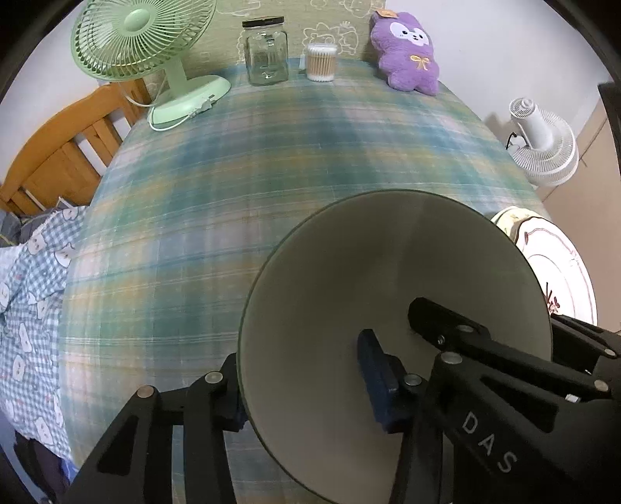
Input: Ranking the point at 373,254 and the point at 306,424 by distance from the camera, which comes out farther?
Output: the point at 373,254
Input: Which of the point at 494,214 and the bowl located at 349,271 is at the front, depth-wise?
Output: the bowl located at 349,271
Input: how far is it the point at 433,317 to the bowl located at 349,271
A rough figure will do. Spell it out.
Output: five centimetres
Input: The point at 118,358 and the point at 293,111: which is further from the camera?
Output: the point at 293,111
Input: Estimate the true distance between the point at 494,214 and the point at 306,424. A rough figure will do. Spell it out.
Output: thirty centimetres
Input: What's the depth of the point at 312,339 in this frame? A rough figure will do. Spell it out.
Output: ten centimetres
